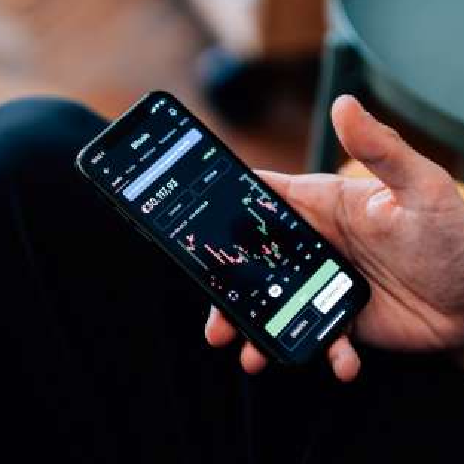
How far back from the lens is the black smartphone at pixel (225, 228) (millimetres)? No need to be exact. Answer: 590 mm.
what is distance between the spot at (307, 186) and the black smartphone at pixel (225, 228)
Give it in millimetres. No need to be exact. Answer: 44 mm.
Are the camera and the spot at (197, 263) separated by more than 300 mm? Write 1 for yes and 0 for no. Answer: 1
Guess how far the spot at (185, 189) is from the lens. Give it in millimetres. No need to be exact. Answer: 591 mm.
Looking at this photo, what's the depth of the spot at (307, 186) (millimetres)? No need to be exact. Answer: 602 mm.
